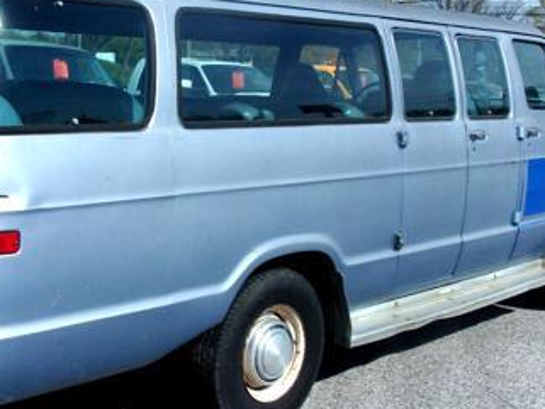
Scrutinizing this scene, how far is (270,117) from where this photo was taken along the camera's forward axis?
4043 millimetres

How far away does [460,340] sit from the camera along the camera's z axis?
19.3 ft

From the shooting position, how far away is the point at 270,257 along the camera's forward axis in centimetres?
393

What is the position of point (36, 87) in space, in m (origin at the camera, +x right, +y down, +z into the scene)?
(-0.90, -0.45, 3.20)

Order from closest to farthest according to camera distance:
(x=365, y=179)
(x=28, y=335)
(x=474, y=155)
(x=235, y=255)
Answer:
1. (x=28, y=335)
2. (x=235, y=255)
3. (x=365, y=179)
4. (x=474, y=155)

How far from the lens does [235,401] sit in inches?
155

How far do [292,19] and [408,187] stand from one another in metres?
1.15

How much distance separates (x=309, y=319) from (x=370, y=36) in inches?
61.7

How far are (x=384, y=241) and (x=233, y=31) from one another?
1429 millimetres

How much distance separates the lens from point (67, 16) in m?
3.29

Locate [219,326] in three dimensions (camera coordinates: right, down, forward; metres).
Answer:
(-0.23, 0.54, 3.82)

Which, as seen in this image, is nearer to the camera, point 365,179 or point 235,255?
point 235,255

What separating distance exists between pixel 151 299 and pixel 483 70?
9.94 ft

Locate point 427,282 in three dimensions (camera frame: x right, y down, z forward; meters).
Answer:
(0.89, 0.45, 5.10)

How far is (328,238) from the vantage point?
4247mm

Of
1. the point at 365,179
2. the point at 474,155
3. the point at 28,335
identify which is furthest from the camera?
the point at 474,155

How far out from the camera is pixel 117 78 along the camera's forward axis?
11.3ft

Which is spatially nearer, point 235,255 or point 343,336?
point 235,255

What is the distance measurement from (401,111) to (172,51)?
1.63 m

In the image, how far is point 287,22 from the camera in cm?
423

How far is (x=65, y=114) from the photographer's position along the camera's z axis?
3.20m

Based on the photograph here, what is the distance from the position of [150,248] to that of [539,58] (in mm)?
3823

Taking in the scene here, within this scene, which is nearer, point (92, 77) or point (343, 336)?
point (92, 77)
